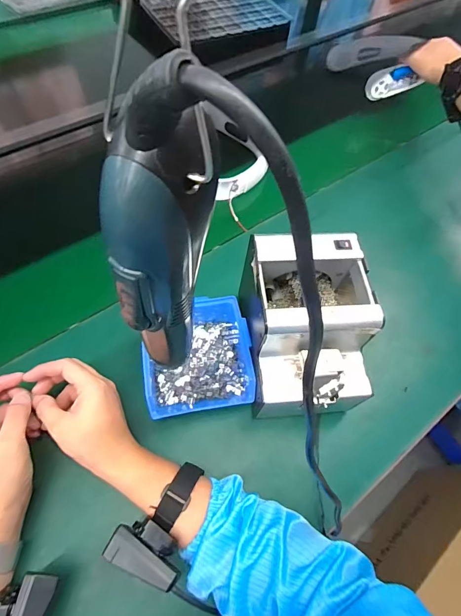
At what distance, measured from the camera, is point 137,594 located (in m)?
0.359

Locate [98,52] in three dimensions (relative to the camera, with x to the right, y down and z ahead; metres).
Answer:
(-0.392, -0.760, 1.057)

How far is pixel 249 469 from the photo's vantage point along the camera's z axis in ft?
1.374

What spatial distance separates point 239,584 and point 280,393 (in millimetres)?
171

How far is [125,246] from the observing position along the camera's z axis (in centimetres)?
12.3

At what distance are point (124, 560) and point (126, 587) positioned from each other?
0.238ft

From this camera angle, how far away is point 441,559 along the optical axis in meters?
0.674

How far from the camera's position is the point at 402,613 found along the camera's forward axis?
0.266 metres

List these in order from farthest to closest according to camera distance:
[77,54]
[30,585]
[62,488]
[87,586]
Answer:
[77,54], [62,488], [87,586], [30,585]

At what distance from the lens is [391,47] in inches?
33.26

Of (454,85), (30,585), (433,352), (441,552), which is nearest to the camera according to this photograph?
(30,585)

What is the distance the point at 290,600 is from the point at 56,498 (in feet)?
0.865

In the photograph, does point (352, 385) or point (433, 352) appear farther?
point (433, 352)

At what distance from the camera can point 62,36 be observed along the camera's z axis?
3.209ft

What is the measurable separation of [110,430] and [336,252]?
0.309 metres

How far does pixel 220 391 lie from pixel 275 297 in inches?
5.62

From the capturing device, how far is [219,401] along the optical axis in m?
0.431

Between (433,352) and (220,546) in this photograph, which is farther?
(433,352)

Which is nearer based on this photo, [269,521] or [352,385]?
[269,521]

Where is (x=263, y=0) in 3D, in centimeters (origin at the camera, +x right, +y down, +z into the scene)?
(8.8, -82.3, 95.0)

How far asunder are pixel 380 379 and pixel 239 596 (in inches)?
12.02

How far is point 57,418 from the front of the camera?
35.7 cm

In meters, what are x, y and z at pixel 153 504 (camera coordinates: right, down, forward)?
(-0.074, 0.189, 0.341)
